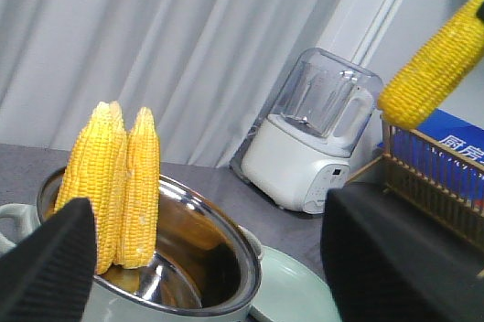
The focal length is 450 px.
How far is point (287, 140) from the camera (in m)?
1.017
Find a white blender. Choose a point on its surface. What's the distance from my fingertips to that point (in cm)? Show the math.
Where the fingertips would meet: at (209, 223), depth ~ 12.0 cm
White blender: at (298, 152), depth ~ 99.9 cm
Forward = object depth - fingertip depth = 99.9 - 12.0 = 87.9 cm
Right of the fingertips ~ 19.9 cm
Down from the fingertips ~ 6.2 cm
Straight-line distance = sqrt(forward**2 + right**2 + down**2) = sqrt(87.9**2 + 19.9**2 + 6.2**2) = 90.3 cm
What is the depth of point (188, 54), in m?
0.902
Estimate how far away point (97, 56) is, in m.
0.808
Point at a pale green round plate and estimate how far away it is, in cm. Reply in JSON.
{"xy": [295, 305], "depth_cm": 68.8}
